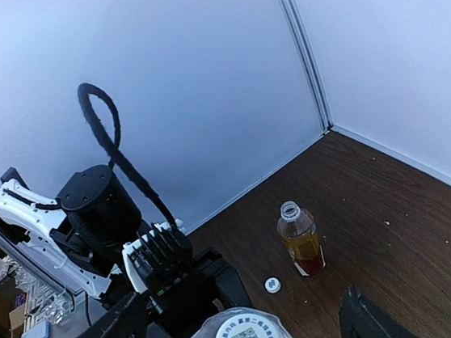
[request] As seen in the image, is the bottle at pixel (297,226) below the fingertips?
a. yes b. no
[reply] b.
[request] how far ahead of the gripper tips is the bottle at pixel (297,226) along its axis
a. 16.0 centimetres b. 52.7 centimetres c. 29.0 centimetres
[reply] c.
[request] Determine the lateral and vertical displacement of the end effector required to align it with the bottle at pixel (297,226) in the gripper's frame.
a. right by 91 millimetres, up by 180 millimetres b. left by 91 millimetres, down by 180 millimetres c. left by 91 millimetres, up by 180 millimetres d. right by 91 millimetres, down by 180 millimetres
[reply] d.
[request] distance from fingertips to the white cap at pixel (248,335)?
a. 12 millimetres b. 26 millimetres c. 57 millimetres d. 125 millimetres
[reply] b.
